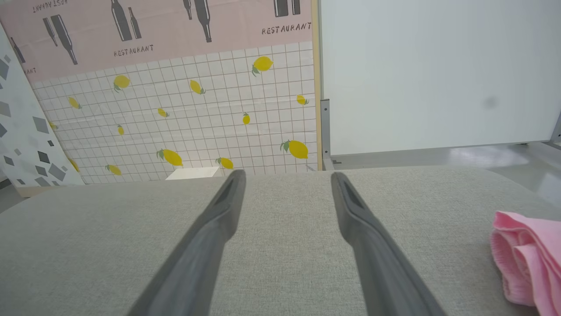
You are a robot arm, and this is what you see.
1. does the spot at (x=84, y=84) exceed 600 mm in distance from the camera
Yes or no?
yes
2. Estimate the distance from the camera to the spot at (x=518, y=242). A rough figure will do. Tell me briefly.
187 mm, roughly.
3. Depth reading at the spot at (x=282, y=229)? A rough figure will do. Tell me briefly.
Close to 287 mm.
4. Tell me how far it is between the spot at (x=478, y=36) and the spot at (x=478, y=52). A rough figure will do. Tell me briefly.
~60 mm
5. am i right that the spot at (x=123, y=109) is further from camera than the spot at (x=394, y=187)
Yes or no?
yes
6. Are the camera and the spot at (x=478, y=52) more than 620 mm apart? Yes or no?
yes
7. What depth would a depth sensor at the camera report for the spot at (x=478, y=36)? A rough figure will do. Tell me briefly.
Looks like 821 mm.
